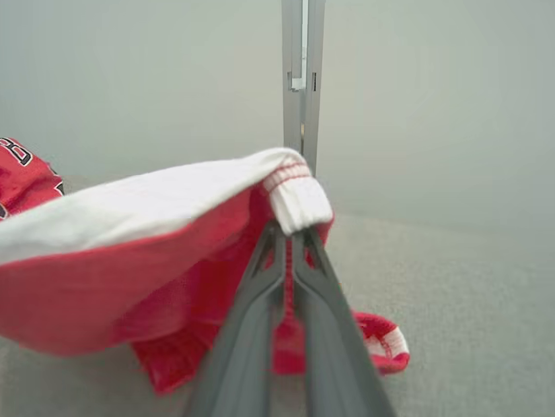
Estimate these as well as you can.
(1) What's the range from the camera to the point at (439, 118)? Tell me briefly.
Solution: Maybe 24.1 inches.
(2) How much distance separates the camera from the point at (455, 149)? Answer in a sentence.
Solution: The point at (455, 149) sits about 24.8 inches away.
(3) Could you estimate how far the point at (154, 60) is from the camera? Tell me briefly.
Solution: Depth: 28.4 inches.
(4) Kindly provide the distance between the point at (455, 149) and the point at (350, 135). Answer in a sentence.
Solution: The distance is about 7.9 inches.
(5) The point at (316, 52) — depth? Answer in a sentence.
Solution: It's 24.5 inches away.
